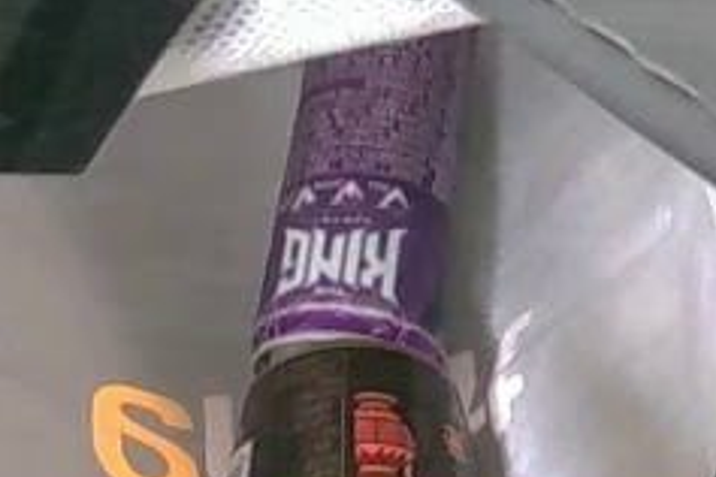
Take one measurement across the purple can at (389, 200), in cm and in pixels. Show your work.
Real size ~ 4.8 cm
Opposite edges: (283, 190), (448, 206)
Size in the image = sqrt((448 - 283)**2 + (206 - 190)**2) = 166 px
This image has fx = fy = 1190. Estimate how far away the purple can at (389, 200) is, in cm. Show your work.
Distance from the camera = focal length * real size / size in the image = 1190 * 4.8 / 166 = 34.4 cm
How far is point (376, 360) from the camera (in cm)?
30.5
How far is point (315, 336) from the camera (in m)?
0.31
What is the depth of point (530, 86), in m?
0.36
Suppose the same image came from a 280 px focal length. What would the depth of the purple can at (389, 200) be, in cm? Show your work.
Distance from the camera = focal length * real size / size in the image = 280 * 4.8 / 166 = 8.1 cm
